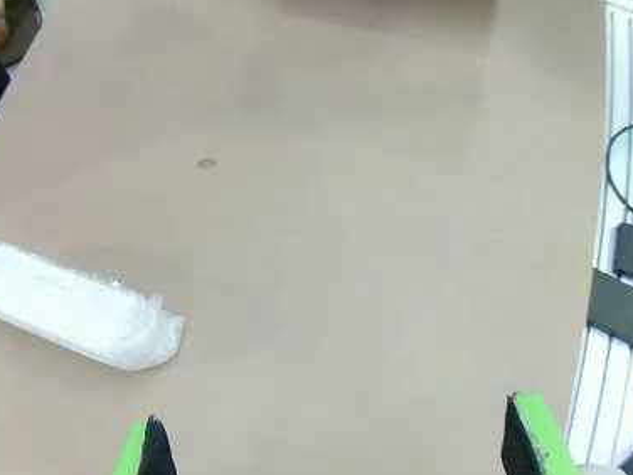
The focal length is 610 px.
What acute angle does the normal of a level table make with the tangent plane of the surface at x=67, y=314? 88 degrees
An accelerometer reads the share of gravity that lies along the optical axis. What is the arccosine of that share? 19 degrees
